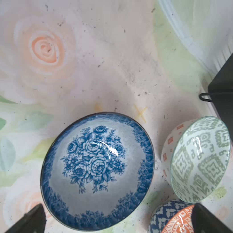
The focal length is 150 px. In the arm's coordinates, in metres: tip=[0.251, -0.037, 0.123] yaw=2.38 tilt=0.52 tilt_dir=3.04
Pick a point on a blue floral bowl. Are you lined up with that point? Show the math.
Blue floral bowl: pixel (97, 171)
Spot straight below the gripper: (83, 158)
Gap right in the image ≈ 0.018 m
Gap up in the image ≈ -0.019 m
Image right, in the arm's axes = (cos(yaw), sin(yaw)) = (cos(2.38), sin(2.38)) = (-0.724, 0.690)
Image up, in the arm's axes = (-sin(yaw), cos(yaw)) = (-0.690, -0.724)
Move = gap right × image right + gap up × image up = 0.018 × (-0.724, 0.690) + (-0.019) × (-0.690, -0.724) = (0.000, 0.026) m
New position = tip + move = (0.251, -0.037) + (0.000, 0.026) = (0.251, -0.011) m
Distance to move = √(0.000² + 0.026²) = 0.026 m
Lined up (within 0.02 m)? 0.026 ≥ 0.02, so no
